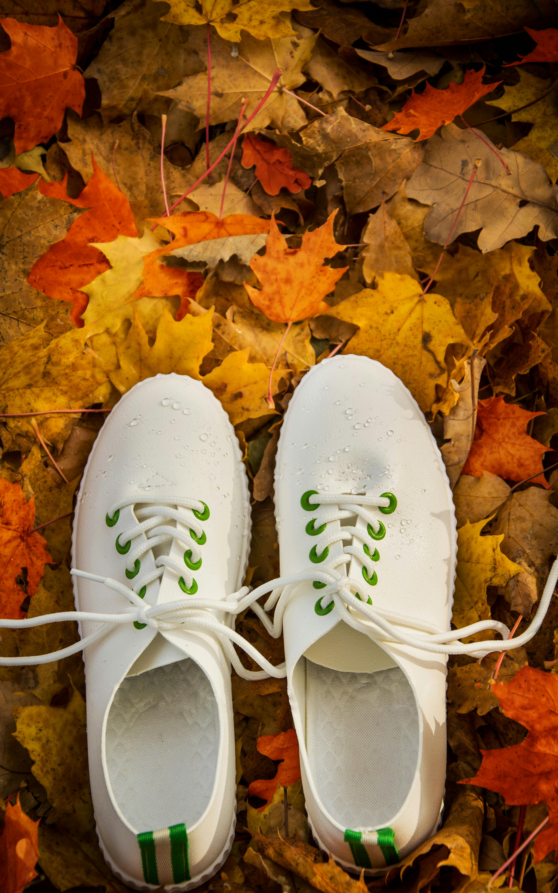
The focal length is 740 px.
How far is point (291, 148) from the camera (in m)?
0.45
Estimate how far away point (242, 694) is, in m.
0.40
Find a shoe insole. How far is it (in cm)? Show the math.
Position in the image: (163, 746)
Edge pixels: (156, 830), (170, 663)
Span in pixels = √((170 - 156)² + (830 - 663)²) = 168 px
Real span ≈ 8.4 cm
Depth = focal length × real span / span in pixels = 740 × 8.4 / 168 = 37.0 cm
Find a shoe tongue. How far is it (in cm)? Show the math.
Position in the image: (349, 651)
Edge pixels: (311, 645), (396, 663)
Span in pixels = √((396 - 311)² + (663 - 645)²) = 87 px
Real span ≈ 4.5 cm
Depth = focal length × real span / span in pixels = 740 × 4.5 / 87 = 38.3 cm
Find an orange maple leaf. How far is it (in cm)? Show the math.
Position in the image: (77, 246)
Edge pixels: (59, 298), (107, 177)
Span in pixels = √((107 - 59)² + (298 - 177)²) = 130 px
Real span ≈ 7.8 cm
Depth = focal length × real span / span in pixels = 740 × 7.8 / 130 = 44.4 cm
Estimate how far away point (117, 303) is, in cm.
43.4
